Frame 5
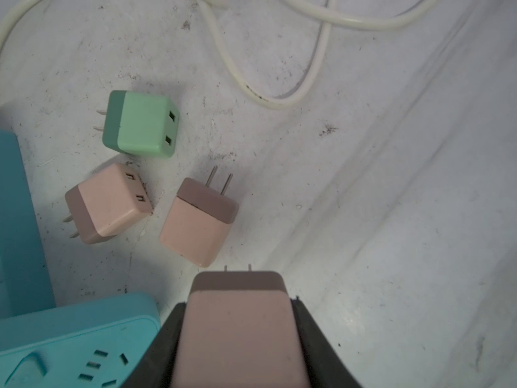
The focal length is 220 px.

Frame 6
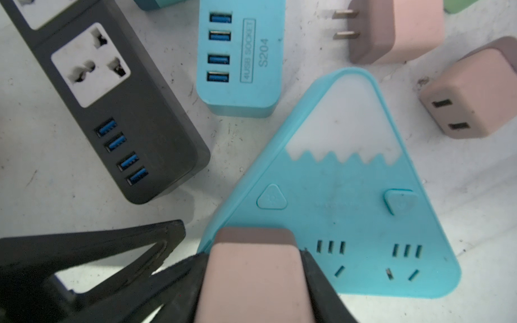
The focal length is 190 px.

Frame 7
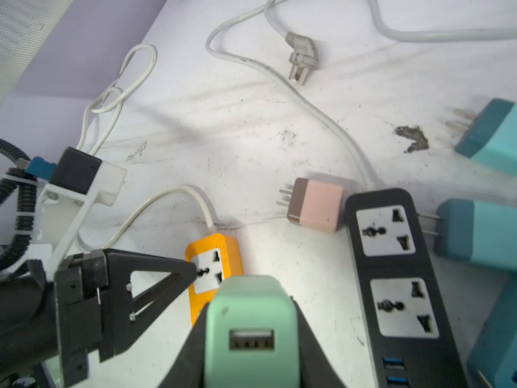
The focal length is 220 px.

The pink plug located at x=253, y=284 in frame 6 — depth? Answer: 7.2 cm
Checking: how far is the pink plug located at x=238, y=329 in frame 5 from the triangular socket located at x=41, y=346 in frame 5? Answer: 11.3 cm
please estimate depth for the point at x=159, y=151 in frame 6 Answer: 10.7 cm
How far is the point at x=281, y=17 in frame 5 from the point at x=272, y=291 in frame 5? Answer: 19.4 cm
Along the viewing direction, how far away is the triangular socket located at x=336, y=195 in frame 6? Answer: 9.9 cm
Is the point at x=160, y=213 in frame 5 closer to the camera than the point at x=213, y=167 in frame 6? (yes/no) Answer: No
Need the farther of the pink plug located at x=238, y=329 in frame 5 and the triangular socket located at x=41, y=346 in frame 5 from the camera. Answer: The triangular socket
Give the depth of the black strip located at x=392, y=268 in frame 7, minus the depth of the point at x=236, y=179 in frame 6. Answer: 2.6 cm
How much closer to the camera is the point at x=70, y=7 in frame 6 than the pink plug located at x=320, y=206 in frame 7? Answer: 10.0 cm
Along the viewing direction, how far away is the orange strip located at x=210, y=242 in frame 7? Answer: 22.1 cm
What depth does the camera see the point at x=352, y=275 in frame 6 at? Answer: 10.9 cm
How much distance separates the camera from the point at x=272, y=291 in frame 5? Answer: 8.8 cm
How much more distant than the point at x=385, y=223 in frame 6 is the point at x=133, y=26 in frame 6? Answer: 2.8 cm
